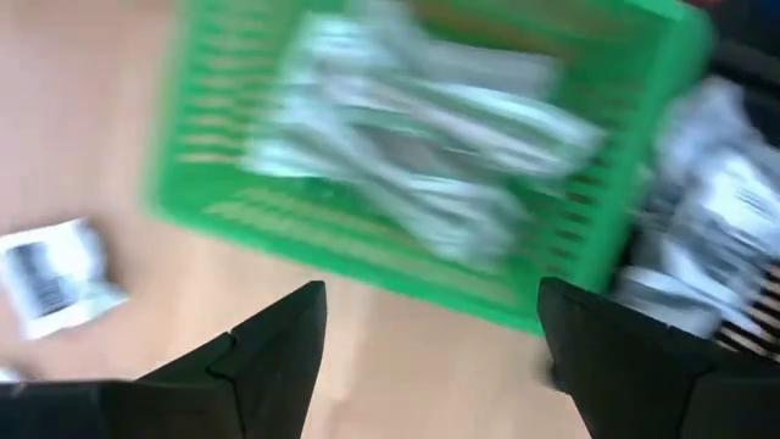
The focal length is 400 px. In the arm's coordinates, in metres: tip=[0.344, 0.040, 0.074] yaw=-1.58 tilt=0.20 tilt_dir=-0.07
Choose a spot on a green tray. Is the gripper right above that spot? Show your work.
Green tray: pixel (366, 271)
Spot straight below the gripper: (420, 263)
Error right in the image ≈ -0.019 m
Error up in the image ≈ 0.000 m
Image right, in the arm's axes = (cos(yaw), sin(yaw)) = (cos(-1.58), sin(-1.58)) = (-0.009, -1.000)
Image up, in the arm's axes = (-sin(yaw), cos(yaw)) = (1.000, -0.009)
Move = error right × image right + error up × image up = -0.019 × (-0.009, -1.000) + 0.000 × (1.000, -0.009) = (0.000, 0.019) m
Target = tip + move = (0.344, 0.040) + (0.000, 0.019) = (0.344, 0.059) m
Length of the move = √(0.000² + 0.019²) = 0.019 m
Lined up (within 0.02 m)? 0.019 < 0.02, so yes
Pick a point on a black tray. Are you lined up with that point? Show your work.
Black tray: pixel (714, 232)
Spot straight below the gripper: (420, 263)
Error right in the image ≈ 0.116 m
Error up in the image ≈ 0.009 m
Image right, in the arm's axes = (cos(yaw), sin(yaw)) = (cos(-1.58), sin(-1.58)) = (-0.009, -1.000)
Image up, in the arm's axes = (-sin(yaw), cos(yaw)) = (1.000, -0.009)
Move = error right × image right + error up × image up = 0.116 × (-0.009, -1.000) + 0.009 × (1.000, -0.009) = (0.008, -0.116) m
Target = tip + move = (0.344, 0.040) + (0.008, -0.116) = (0.352, -0.076) m
Length of the move = √(0.008² + (-0.116)²) = 0.116 m
Lined up (within 0.02 m)? 0.116 ≥ 0.02, so no
